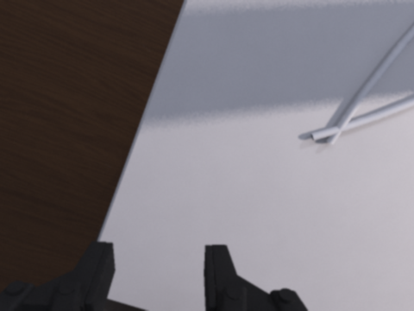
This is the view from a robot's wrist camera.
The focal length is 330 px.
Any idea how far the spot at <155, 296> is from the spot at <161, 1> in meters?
They're about 0.770m apart.
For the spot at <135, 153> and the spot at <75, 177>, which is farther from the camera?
The spot at <75, 177> is further.
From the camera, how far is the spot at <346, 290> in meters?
Approximately 0.326m.
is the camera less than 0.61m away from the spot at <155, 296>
Yes
